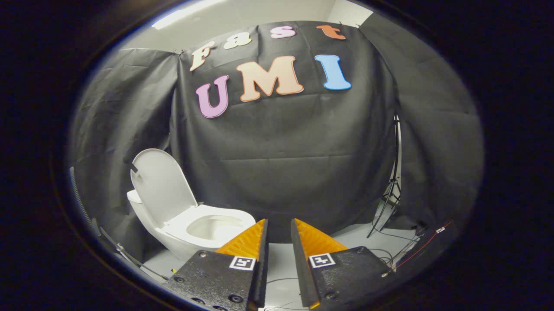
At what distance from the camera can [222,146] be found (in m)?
0.820

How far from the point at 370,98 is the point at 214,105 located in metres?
0.965

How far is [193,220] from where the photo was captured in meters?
0.569

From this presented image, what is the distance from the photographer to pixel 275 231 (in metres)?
0.815

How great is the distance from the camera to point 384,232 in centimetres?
64.0

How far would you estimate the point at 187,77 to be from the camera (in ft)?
2.733

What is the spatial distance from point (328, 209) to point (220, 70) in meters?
1.285

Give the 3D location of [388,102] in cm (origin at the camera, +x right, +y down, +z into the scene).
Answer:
(68.3, -38.5, 58.2)

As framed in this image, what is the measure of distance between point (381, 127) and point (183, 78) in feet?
5.203

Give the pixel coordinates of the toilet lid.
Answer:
(162, 185)

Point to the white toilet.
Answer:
[173,235]

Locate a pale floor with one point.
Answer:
(281, 263)

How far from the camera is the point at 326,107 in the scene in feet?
2.177

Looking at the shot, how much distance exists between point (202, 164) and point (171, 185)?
0.974 ft

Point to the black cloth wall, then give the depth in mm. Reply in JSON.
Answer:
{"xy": [286, 164], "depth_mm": 736}

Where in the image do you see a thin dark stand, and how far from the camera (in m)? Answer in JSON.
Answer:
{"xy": [392, 185], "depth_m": 0.695}

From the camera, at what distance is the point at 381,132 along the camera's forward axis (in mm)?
624

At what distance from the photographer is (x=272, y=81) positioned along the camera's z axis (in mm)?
695

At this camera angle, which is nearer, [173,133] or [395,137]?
[395,137]

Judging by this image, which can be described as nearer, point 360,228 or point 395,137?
point 395,137

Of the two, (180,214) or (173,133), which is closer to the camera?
(180,214)

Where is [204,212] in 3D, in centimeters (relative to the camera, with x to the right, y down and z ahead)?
(-42.5, 37.5, 66.9)
